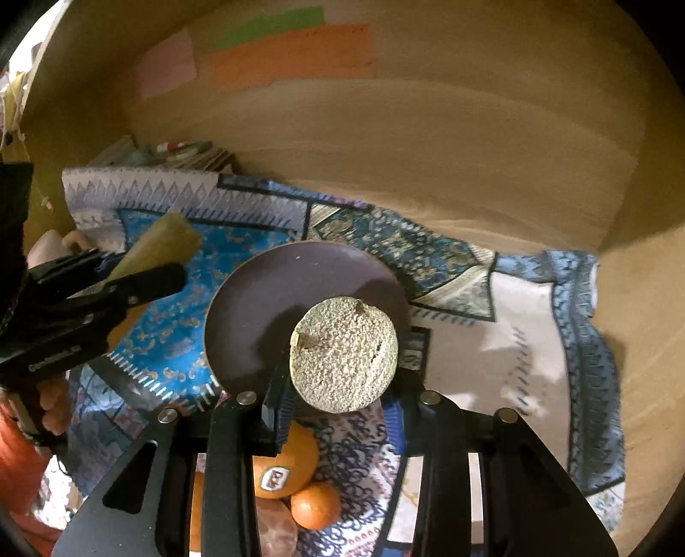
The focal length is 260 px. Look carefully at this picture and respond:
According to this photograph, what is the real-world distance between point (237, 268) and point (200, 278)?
0.061m

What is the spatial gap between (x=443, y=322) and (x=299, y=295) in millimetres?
149

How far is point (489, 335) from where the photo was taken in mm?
230

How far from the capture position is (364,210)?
32.1cm

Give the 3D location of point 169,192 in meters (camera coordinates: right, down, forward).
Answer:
(-0.195, -0.107, 0.253)

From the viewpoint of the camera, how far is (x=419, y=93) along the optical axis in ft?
0.652

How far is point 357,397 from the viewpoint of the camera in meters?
0.084

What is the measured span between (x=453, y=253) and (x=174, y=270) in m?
0.276

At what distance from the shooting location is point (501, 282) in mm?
274

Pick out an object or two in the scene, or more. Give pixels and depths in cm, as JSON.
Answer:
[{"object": "dark plate", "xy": [300, 291], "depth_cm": 27.6}]

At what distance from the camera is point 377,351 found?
88 mm

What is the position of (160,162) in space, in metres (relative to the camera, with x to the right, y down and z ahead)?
(-0.268, -0.186, 0.309)

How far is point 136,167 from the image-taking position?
0.737ft

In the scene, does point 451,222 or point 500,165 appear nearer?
point 500,165

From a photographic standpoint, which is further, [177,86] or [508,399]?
[177,86]

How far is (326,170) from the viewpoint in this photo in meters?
0.306

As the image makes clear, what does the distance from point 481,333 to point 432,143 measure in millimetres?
201

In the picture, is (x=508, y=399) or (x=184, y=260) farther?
(x=508, y=399)
